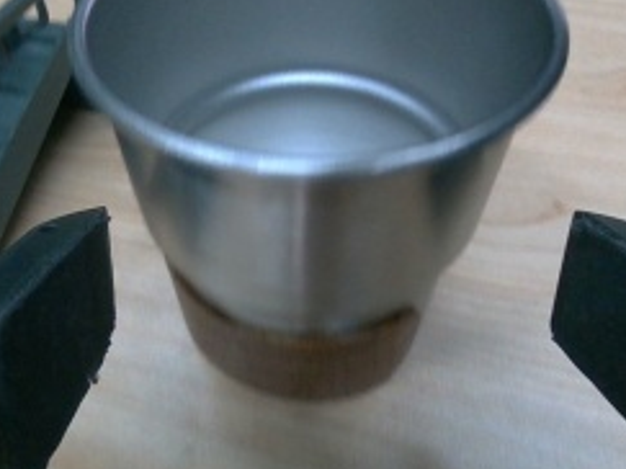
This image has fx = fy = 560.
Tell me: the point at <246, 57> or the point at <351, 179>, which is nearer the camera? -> The point at <351, 179>
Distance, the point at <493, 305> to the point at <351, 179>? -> 9.8 centimetres
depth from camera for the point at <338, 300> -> 9.5 centimetres
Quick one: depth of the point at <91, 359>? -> 8.2 centimetres
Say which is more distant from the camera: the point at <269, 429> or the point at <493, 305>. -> The point at <493, 305>
